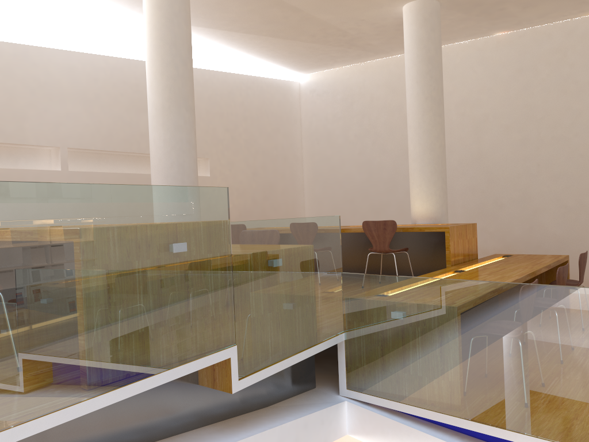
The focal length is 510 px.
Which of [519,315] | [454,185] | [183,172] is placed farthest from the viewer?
[454,185]

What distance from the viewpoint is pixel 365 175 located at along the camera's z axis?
833 cm

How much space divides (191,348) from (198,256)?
403mm

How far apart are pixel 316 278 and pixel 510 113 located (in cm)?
505

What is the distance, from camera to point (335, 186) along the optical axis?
28.6 feet

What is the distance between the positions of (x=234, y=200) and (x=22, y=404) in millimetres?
6196

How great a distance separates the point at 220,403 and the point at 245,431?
0.23 m

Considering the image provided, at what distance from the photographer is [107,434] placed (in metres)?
2.14

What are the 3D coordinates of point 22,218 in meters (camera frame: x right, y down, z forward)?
(-0.87, -0.01, 1.63)

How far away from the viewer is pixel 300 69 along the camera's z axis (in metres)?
8.68

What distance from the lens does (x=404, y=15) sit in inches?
236

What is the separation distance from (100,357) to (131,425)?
56 centimetres

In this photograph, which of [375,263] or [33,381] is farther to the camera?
[375,263]

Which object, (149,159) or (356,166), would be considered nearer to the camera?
(149,159)

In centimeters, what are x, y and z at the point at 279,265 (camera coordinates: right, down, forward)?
(-8, 24, 279)

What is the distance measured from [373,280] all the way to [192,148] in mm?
2317

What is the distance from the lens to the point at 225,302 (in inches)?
95.5

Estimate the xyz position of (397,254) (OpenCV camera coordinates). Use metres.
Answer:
(1.22, 0.39, 6.03)

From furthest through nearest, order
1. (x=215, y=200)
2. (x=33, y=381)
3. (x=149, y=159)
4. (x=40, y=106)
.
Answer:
1. (x=149, y=159)
2. (x=40, y=106)
3. (x=215, y=200)
4. (x=33, y=381)

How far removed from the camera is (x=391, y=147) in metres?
8.02

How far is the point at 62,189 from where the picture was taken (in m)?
1.75

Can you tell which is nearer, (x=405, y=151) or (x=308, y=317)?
(x=308, y=317)

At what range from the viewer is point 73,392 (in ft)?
5.79
